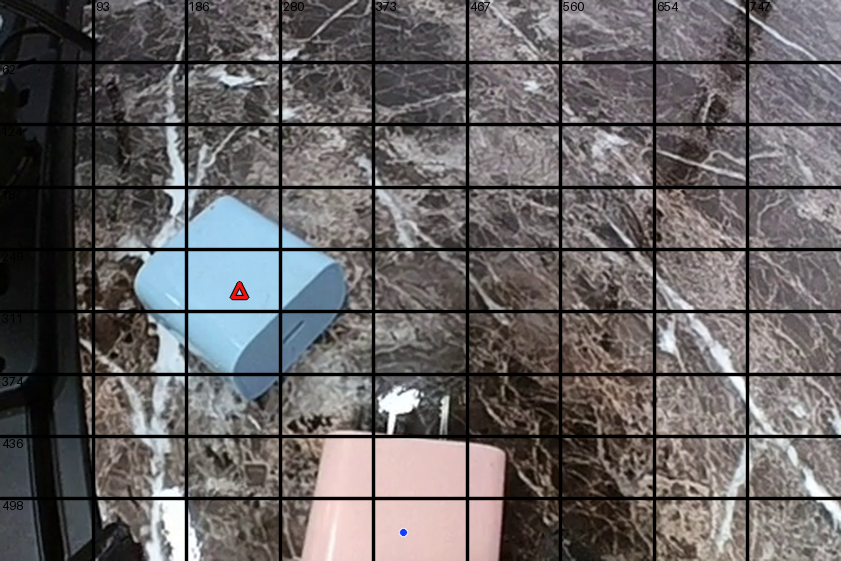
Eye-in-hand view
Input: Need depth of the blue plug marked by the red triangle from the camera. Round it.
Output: 14 cm
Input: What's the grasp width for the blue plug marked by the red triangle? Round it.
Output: 5 cm
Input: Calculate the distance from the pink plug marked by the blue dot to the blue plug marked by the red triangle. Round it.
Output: 7 cm
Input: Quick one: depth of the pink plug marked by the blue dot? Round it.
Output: 11 cm
